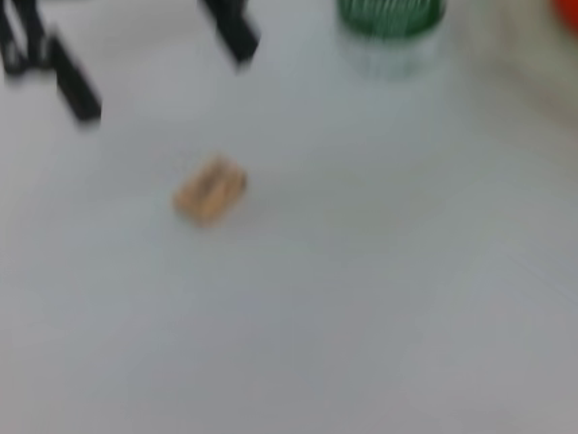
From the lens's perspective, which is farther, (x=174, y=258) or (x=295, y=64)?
(x=295, y=64)

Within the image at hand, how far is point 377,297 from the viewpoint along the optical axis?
0.36m

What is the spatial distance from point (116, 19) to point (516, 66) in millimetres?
237

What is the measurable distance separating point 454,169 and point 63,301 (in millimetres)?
193

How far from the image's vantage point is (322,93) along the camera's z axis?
17.27 inches

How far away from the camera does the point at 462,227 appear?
375mm

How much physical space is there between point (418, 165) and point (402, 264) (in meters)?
0.06

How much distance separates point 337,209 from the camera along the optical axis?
38.9 centimetres

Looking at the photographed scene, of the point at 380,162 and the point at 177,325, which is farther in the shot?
the point at 380,162

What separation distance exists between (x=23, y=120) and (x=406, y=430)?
0.27 m

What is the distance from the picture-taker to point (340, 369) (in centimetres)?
33.8

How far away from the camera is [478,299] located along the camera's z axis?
351 mm

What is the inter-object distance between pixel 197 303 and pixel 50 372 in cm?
6.7

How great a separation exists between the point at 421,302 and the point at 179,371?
107mm

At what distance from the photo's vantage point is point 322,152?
0.41 meters

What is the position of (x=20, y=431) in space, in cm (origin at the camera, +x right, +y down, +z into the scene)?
(-10.8, 8.7, 33.9)

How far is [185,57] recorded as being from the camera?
1.541ft

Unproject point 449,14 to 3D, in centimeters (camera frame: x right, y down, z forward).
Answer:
(9.2, -11.6, 46.3)

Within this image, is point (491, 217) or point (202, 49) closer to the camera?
point (491, 217)

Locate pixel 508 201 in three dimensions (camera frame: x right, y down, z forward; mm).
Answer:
(104, -7, 381)

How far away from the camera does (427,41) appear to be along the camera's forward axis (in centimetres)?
42.6

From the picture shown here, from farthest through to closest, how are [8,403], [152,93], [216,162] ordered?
[152,93] → [216,162] → [8,403]

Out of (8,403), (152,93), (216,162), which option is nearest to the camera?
(8,403)
